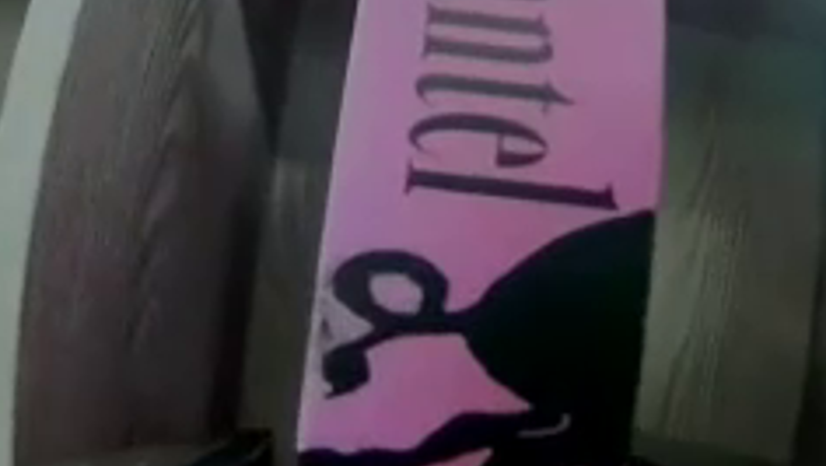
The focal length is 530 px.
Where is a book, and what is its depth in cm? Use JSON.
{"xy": [491, 138], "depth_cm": 5.6}
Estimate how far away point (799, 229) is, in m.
0.205
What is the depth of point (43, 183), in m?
0.079
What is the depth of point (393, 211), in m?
0.056
